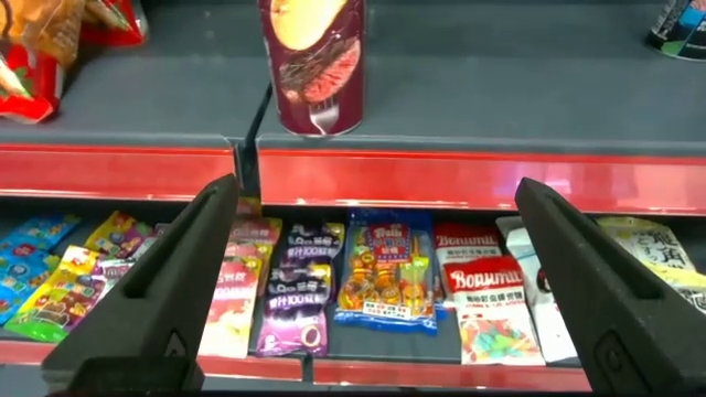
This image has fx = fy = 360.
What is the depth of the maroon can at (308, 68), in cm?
23.2
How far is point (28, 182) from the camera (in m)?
0.275
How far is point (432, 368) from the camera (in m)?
0.539
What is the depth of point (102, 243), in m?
0.677
